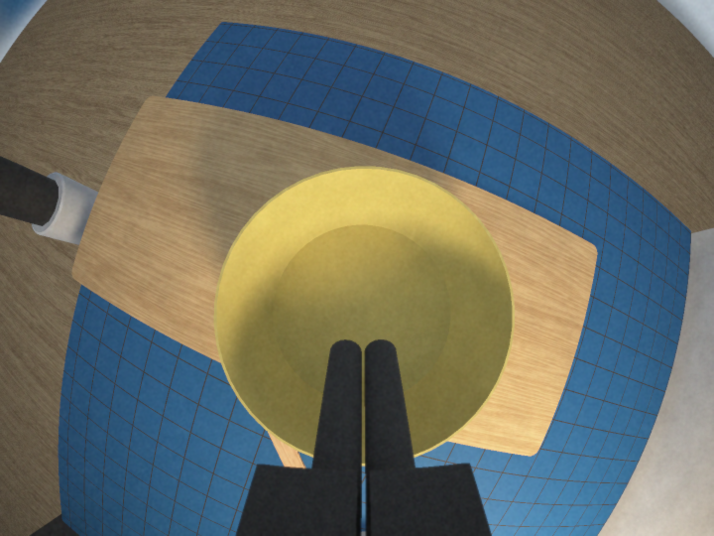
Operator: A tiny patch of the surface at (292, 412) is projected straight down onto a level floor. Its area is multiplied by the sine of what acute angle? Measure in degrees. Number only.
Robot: 11
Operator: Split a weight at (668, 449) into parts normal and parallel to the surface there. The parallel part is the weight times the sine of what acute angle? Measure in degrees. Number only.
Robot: 90
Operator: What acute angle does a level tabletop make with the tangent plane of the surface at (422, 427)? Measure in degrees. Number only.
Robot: 83
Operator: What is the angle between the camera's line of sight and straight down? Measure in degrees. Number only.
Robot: 6
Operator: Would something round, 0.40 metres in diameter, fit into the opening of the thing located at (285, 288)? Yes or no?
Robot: No
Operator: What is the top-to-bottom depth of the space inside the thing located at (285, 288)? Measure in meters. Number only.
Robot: 0.09
